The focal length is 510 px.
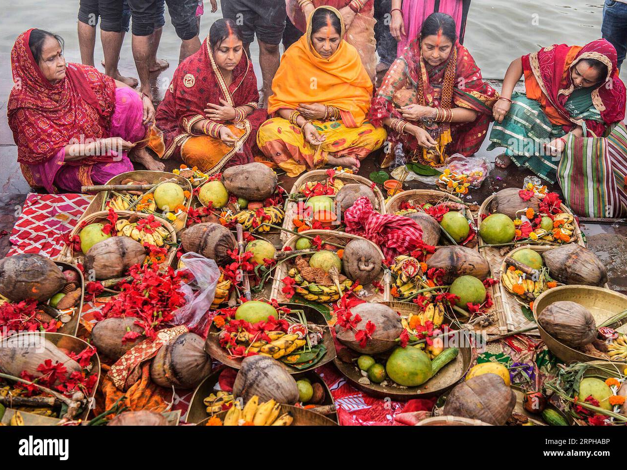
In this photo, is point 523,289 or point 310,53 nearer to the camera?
point 523,289

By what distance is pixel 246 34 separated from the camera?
5.36m

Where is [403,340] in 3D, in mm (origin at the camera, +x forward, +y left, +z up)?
(2946, -520, -611)

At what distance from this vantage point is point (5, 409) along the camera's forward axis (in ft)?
8.33

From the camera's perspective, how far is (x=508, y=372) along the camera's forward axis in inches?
114

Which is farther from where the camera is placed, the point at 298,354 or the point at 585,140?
the point at 585,140

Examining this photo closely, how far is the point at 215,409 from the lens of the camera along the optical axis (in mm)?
2620

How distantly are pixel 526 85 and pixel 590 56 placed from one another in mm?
650

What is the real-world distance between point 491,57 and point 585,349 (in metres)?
5.35

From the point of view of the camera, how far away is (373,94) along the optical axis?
5.42 metres

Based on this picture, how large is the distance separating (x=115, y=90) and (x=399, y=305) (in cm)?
321

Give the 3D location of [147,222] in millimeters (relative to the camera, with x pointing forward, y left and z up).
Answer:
(3773, 1228, 91)

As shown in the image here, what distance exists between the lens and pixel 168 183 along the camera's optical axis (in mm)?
4142

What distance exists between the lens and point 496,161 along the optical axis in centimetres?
541

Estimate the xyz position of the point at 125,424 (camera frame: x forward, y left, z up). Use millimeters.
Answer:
(2202, 810, -816)

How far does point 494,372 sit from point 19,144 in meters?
4.01

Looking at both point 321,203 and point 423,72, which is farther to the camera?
point 423,72

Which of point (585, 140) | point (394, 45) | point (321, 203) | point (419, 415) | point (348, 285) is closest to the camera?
point (419, 415)

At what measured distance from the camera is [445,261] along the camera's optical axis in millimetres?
3524

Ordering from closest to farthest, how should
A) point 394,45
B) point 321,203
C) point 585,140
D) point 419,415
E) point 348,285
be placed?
point 419,415 → point 348,285 → point 321,203 → point 585,140 → point 394,45

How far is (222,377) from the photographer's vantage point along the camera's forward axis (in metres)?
2.83

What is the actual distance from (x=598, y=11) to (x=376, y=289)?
641 cm

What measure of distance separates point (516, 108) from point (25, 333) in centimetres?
476
